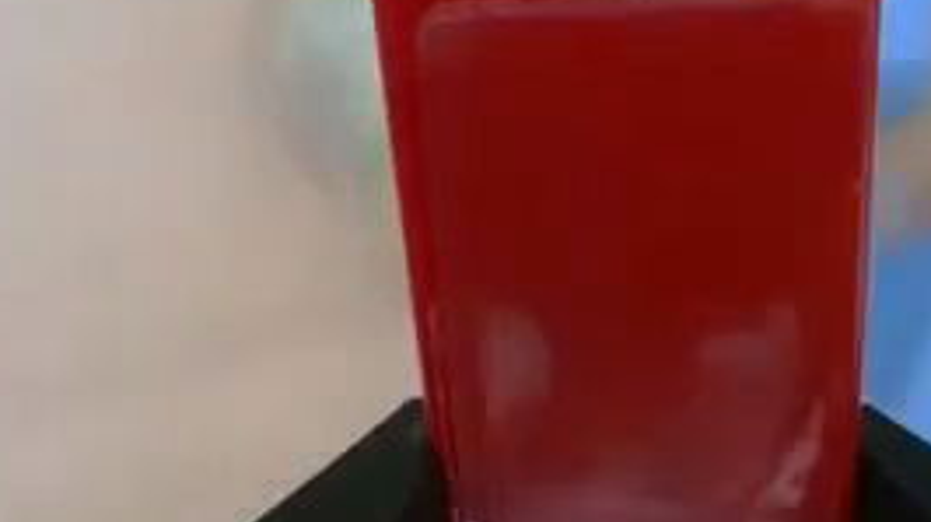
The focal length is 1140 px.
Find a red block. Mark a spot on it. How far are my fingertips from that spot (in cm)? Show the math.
Where the fingertips would meet: at (630, 451), depth: about 11.0 cm
Red block: at (628, 19), depth: about 7.8 cm
Ahead = object depth - fingertip depth = 7.8 - 11.0 = -3.2 cm
Right of the fingertips: about -0.3 cm
Down from the fingertips: about -3.5 cm
Total distance = sqrt(ahead^2 + right^2 + down^2) = sqrt((-3.2)^2 + (-0.3)^2 + (-3.5)^2) = 4.8 cm
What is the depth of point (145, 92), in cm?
20.3
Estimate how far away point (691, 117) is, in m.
0.080
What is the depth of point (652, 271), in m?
0.084
